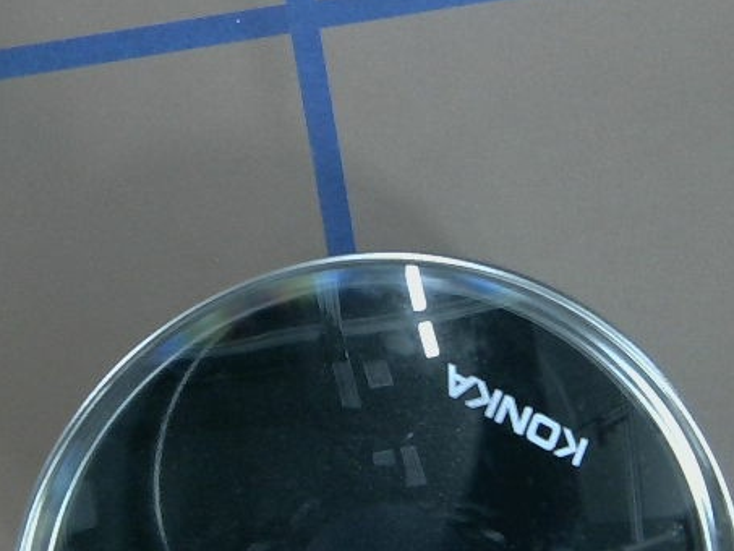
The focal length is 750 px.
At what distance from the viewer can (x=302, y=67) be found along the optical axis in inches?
10.20

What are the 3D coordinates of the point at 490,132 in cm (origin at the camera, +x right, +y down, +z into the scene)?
(4.3, -5.1, 26.5)

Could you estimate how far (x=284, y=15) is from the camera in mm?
257

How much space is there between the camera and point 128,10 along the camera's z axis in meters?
0.25

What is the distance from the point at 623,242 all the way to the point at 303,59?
13.1 cm

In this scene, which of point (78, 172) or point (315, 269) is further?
point (78, 172)

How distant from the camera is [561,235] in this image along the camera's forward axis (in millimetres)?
270

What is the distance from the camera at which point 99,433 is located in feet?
0.76

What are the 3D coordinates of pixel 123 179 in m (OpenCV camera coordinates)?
(-0.085, -0.034, 0.259)

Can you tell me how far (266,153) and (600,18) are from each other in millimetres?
127

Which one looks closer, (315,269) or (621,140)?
(315,269)

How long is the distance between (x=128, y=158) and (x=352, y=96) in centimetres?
8.1

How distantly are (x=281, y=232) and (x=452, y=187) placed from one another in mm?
63

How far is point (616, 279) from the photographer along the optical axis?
0.27 meters

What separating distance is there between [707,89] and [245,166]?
0.17 metres

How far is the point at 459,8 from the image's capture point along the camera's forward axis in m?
0.26

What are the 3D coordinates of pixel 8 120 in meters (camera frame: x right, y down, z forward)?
(-0.124, -0.053, 0.255)

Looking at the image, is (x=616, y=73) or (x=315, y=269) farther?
(x=616, y=73)

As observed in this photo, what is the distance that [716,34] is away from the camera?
26.7cm

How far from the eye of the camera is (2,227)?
0.26 m

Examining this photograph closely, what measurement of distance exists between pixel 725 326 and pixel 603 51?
109 mm
